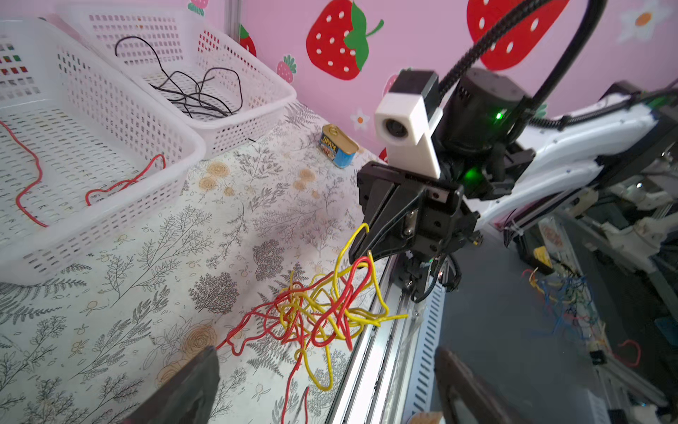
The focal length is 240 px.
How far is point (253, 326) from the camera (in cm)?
32.7
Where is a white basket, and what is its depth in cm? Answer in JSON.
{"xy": [95, 128], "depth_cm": 39.7}
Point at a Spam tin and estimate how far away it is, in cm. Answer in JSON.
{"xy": [340, 147], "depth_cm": 57.0}
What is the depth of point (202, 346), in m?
0.294
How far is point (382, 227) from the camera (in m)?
0.204
